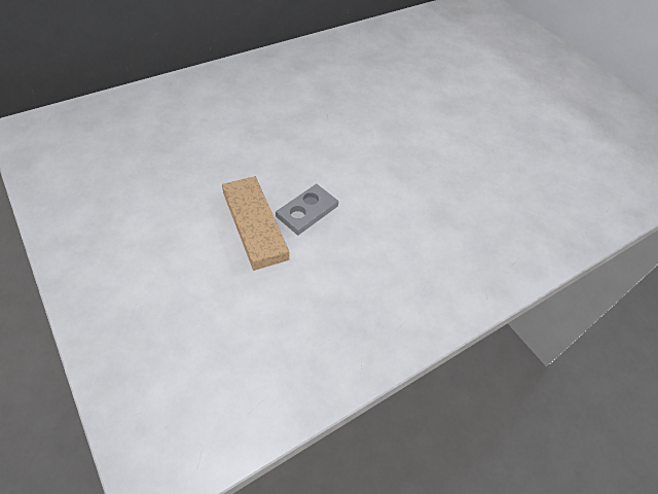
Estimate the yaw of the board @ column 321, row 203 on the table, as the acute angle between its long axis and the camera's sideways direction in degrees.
~45 degrees.
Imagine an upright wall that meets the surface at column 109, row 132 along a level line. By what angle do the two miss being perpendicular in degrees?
~0 degrees.
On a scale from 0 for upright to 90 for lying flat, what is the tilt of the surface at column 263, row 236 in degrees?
~90 degrees.
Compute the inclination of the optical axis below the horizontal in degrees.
~54 degrees.
